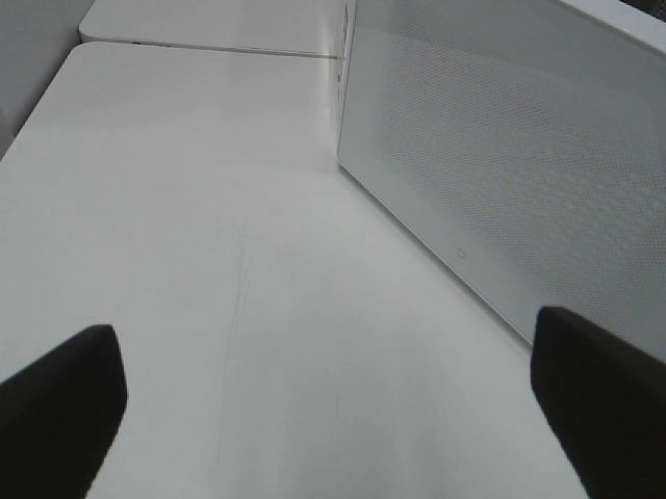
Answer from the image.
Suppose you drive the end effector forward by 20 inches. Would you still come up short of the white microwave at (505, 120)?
no
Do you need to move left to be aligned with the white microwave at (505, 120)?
no
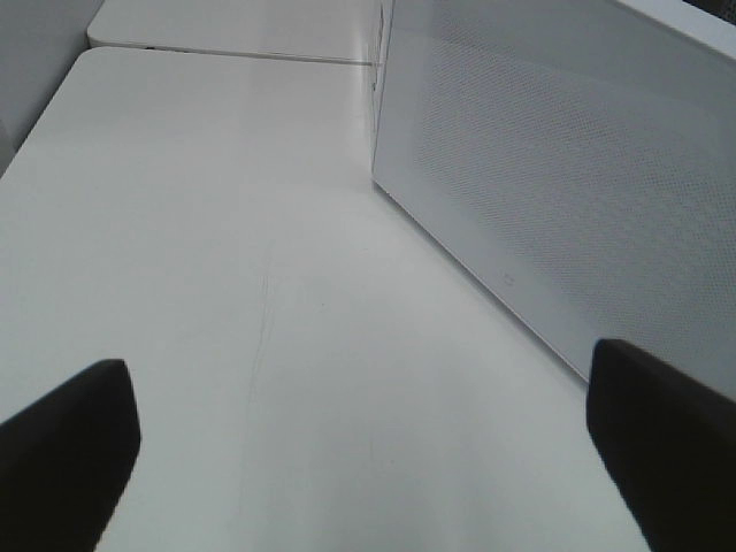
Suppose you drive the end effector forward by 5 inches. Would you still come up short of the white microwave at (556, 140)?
yes
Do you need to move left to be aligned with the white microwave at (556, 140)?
no
